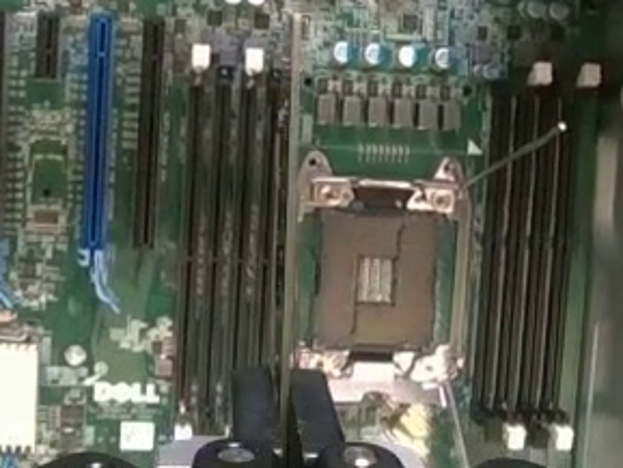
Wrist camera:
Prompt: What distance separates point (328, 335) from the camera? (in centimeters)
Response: About 35.9 cm.

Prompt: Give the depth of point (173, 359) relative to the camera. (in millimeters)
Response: Estimated at 348 mm.

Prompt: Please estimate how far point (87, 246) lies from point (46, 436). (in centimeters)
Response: roughly 8.1 cm

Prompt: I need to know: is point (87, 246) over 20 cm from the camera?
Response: yep

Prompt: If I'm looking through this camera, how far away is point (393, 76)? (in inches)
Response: Approximately 13.7 in.

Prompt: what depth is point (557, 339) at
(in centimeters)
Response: Around 38.0 cm.

